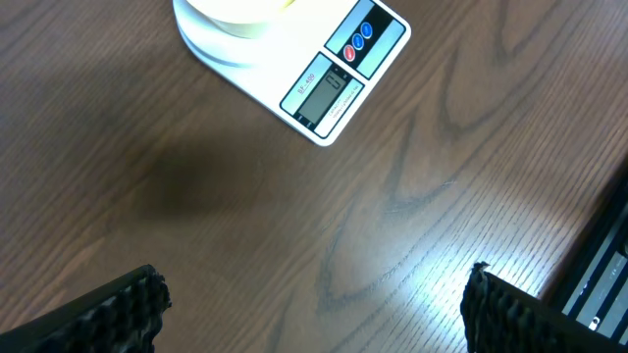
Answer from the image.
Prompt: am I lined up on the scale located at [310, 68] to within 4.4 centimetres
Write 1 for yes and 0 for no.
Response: 1

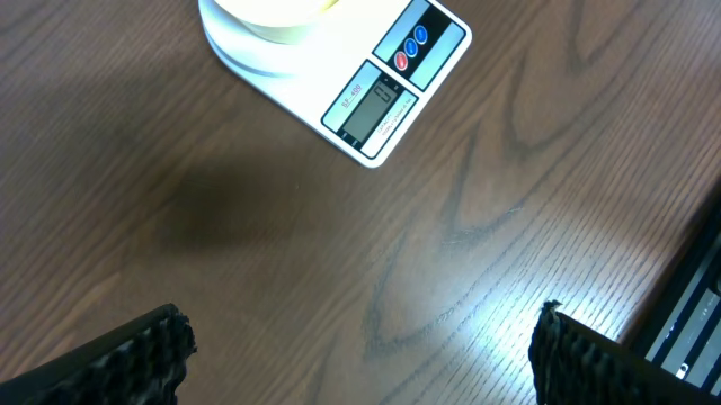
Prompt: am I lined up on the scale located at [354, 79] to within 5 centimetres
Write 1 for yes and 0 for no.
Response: 1

